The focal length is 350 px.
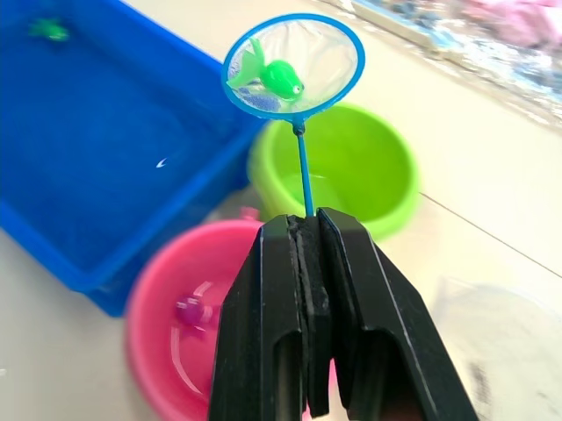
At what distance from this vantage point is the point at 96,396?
0.635 ft

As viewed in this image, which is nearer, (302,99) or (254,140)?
(302,99)

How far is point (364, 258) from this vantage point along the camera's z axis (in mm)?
66

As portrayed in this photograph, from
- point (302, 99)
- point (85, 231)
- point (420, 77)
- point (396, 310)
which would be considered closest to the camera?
point (396, 310)

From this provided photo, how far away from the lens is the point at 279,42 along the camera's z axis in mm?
186

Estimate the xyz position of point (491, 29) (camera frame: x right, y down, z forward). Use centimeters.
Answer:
(31.3, -26.7, 50.6)

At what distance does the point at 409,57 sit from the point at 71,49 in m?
0.406

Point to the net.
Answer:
[273, 77]

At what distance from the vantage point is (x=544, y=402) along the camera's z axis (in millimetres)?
243

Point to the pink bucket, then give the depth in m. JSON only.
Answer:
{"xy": [194, 310], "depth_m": 0.219}

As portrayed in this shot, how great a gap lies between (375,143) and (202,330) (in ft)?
0.612

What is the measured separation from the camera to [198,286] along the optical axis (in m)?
0.226

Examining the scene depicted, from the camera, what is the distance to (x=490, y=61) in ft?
1.556

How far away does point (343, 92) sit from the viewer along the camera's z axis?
17.5 centimetres

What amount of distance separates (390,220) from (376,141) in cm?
7.3

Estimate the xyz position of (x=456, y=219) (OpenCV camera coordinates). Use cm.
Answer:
(17.2, 1.2, 33.7)

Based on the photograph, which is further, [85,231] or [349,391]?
[85,231]

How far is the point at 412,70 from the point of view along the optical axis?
17.63 inches

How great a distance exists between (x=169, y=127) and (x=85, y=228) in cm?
11.6
